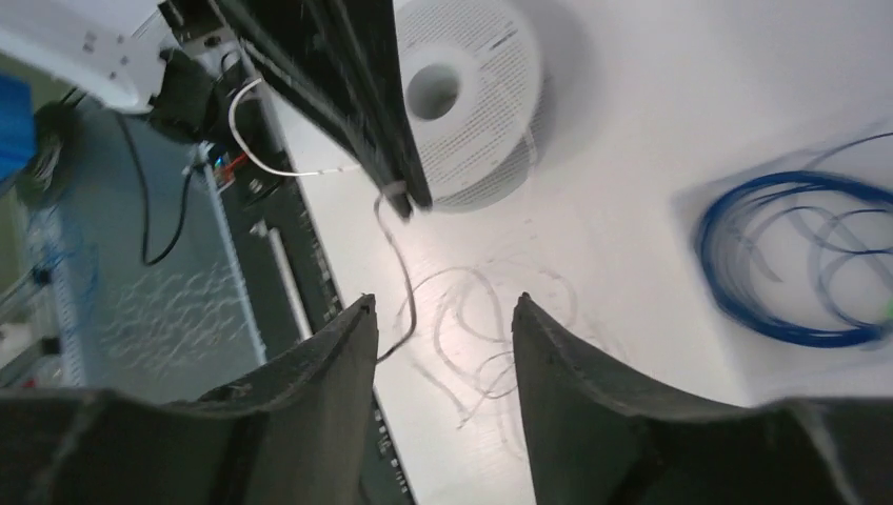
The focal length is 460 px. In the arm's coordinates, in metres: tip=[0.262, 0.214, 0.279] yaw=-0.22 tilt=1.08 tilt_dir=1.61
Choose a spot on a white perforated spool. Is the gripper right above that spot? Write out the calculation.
White perforated spool: at (470, 49)
Going straight down, the gripper lands at: (584, 308)
Gap right in the image ≈ -0.078 m
Gap up in the image ≈ 0.223 m
Image right, in the arm's axes = (cos(yaw), sin(yaw)) = (cos(-0.22), sin(-0.22)) = (0.976, -0.218)
Image up, in the arm's axes = (-sin(yaw), cos(yaw)) = (0.218, 0.976)
Move = gap right × image right + gap up × image up = -0.078 × (0.976, -0.218) + 0.223 × (0.218, 0.976) = (-0.028, 0.235) m
New position = tip + move = (0.262, 0.214) + (-0.028, 0.235) = (0.234, 0.449) m
Length of the move = √((-0.028)² + 0.235²) = 0.237 m
Lined up (within 0.02 m)? 0.237 ≥ 0.02, so no
